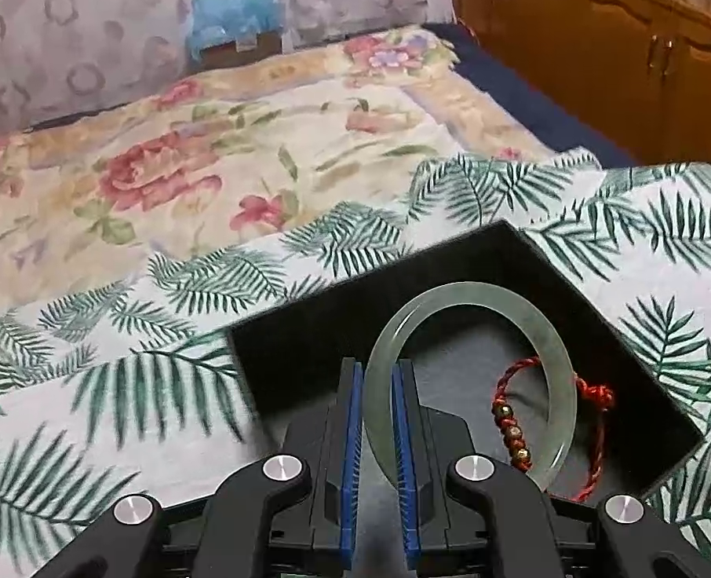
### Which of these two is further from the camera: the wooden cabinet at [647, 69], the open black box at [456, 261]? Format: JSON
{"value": "wooden cabinet"}

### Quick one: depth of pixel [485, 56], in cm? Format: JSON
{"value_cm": 116.5}

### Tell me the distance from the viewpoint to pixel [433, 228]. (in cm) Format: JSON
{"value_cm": 57.7}

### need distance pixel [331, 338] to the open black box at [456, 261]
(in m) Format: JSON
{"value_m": 0.062}

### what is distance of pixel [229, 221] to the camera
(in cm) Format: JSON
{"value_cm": 76.3}

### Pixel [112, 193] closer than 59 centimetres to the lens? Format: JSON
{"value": false}

